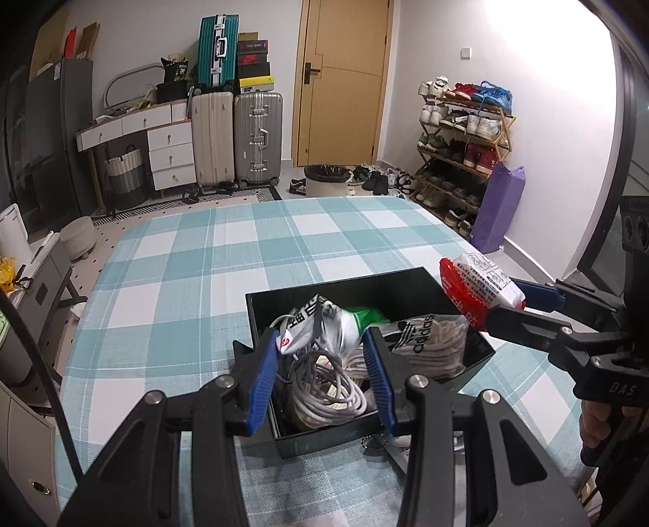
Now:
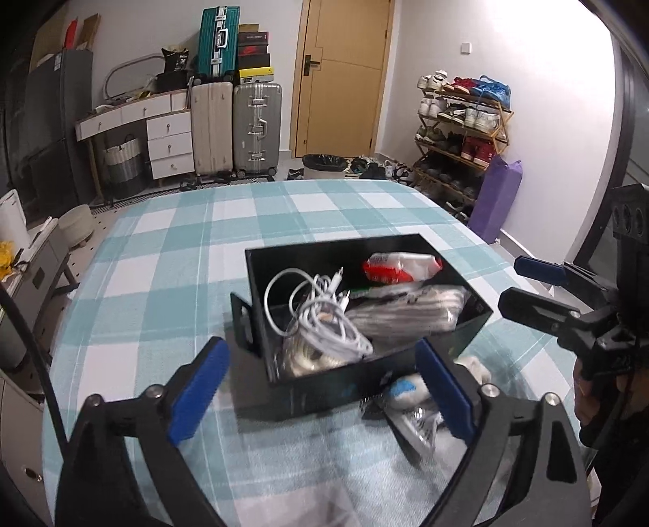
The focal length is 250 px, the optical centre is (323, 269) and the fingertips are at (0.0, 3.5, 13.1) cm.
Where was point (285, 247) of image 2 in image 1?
[285, 289]
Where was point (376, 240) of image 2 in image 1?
[378, 277]
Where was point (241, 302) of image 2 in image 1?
[243, 347]
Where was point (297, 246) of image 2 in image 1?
[296, 288]
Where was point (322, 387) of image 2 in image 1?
[324, 436]
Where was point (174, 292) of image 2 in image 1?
[177, 325]
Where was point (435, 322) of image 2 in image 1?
[440, 368]
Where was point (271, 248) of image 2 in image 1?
[271, 291]
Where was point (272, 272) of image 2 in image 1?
[272, 313]
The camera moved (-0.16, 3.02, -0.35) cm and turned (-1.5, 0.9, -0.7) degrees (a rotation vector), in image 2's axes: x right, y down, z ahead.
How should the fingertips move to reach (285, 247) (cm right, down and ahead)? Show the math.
Match in image 1: (285, 289)
Lens distortion: small
Corrected for the turn = (285, 289) rotated by (1.5, -0.9, 0.7) degrees = (281, 282)
Disparity in y = 282 − 247 = 35 px
Pixels from centre = 282 − 269 = 13 px
Depth = (focal length × move down − pixels from centre × move ahead) ÷ disparity = (250 × 3.02 − 13 × (-0.35)) ÷ 35 = (755 − (-4.55)) ÷ 35 = 759.55 ÷ 35 = 21.7 cm
Right of the camera = (x − centre x) × depth ÷ focal length = (285 − 323) × 21.7 ÷ 250 = -3.3 cm
Down from the camera = (y − centre y) × depth ÷ focal length = (247 − 269) × 21.7 ÷ 250 = -1.9 cm
From the fingertips = (right, down, depth) − fingertips = (-3.3, -1.9, 21.7) − (0.0, 3.5, 13.1) = (-3.3, -5.4, 8.6) cm
Between the fingers? no
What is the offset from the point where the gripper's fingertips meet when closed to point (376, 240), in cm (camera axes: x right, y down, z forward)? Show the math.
Match in image 1: (378, 277)
Lens distortion: small
Corrected for the turn = (378, 277) rotated by (1.5, -0.9, 0.7) degrees = (374, 271)
Disparity in y = 271 − 240 = 31 px
Pixels from centre = 271 − 269 = 2 px
Depth = (focal length × move down − pixels from centre × move ahead) ÷ disparity = (250 × 3.02 − 2 × (-0.35)) ÷ 31 = (755 − (-0.7)) ÷ 31 = 755.7 ÷ 31 = 24.4 cm
Right of the camera = (x − centre x) × depth ÷ focal length = (376 − 323) × 24.4 ÷ 250 = 5.2 cm
Down from the camera = (y − centre y) × depth ÷ focal length = (240 − 269) × 24.4 ÷ 250 = -2.8 cm
From the fingertips = (right, down, depth) − fingertips = (5.2, -2.8, 24.4) − (0.0, 3.5, 13.1) = (5.2, -6.3, 11.3) cm
Between the fingers? no
